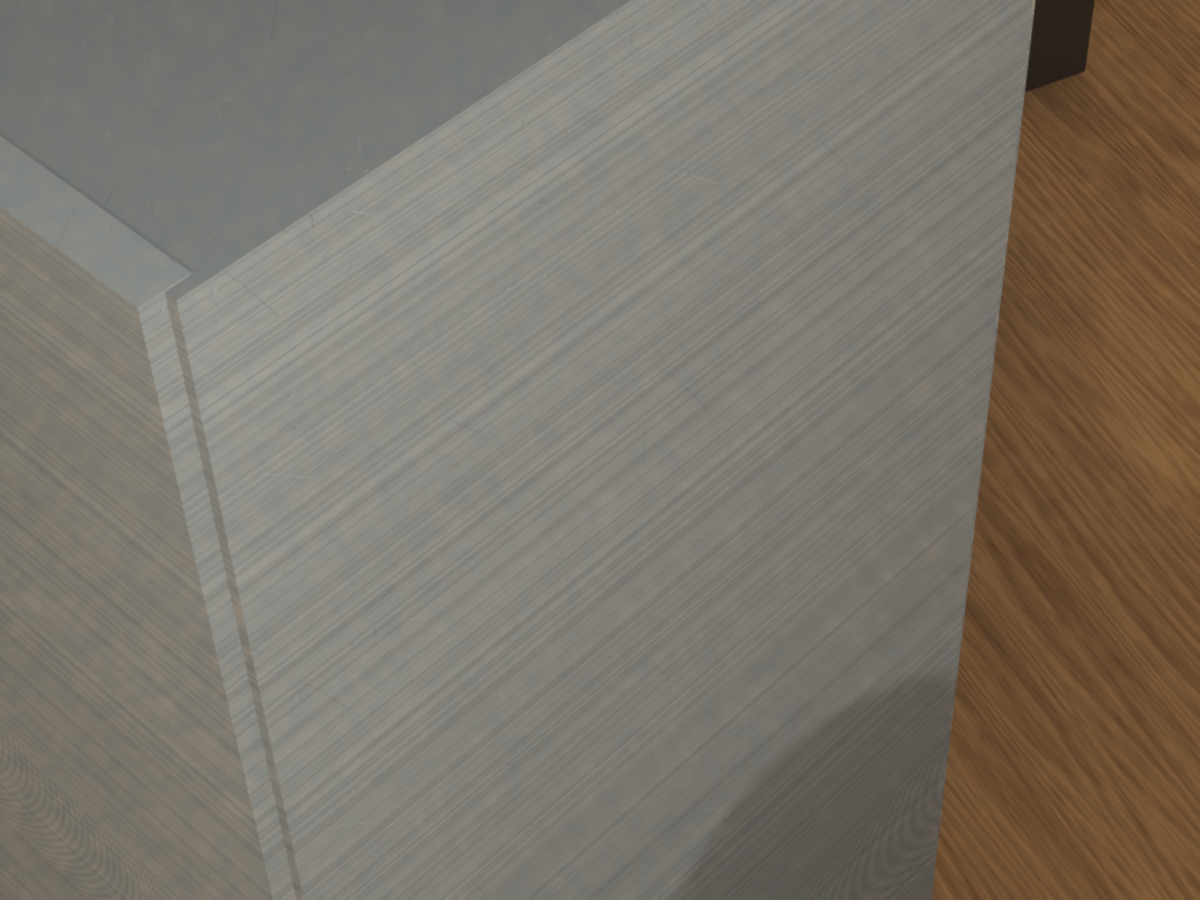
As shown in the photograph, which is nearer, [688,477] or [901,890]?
[688,477]

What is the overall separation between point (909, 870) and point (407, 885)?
0.341m

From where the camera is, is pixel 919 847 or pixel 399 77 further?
pixel 919 847

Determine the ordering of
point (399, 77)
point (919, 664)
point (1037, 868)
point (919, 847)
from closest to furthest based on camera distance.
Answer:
point (399, 77), point (919, 664), point (919, 847), point (1037, 868)

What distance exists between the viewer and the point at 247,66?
53.4 centimetres

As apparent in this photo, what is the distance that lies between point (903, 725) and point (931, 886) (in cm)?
14.7

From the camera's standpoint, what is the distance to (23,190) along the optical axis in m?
0.508

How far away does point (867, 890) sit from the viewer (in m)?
0.943

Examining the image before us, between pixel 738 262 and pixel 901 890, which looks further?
pixel 901 890

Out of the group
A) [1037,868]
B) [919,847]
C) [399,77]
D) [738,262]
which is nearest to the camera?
[399,77]

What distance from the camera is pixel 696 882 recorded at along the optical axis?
81.9cm

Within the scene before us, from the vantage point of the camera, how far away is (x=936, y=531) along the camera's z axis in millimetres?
818

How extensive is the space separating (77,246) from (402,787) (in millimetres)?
202

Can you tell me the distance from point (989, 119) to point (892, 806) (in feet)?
1.020

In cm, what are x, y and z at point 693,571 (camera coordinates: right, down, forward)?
(2.6, 3.4, 70.5)

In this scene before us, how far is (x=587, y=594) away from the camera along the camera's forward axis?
0.666 m

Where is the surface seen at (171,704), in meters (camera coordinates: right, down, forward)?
(-0.102, 0.061, 0.604)

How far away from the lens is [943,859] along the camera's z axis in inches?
76.20

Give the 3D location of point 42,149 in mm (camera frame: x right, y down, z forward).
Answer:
(-114, -62, 517)

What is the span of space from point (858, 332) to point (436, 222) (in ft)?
0.663

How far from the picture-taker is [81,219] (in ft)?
1.646

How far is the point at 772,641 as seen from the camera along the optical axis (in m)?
0.768

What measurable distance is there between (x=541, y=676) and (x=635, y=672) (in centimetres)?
4.7
